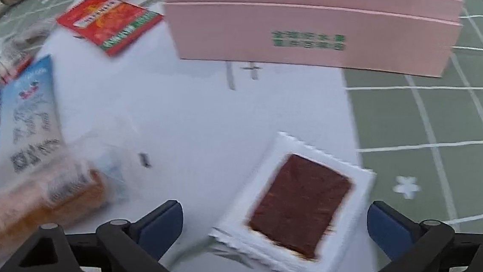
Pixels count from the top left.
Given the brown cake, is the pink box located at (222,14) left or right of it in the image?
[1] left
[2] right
1
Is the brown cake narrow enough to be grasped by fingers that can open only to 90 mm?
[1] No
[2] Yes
2
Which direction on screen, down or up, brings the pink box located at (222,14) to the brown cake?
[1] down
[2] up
1
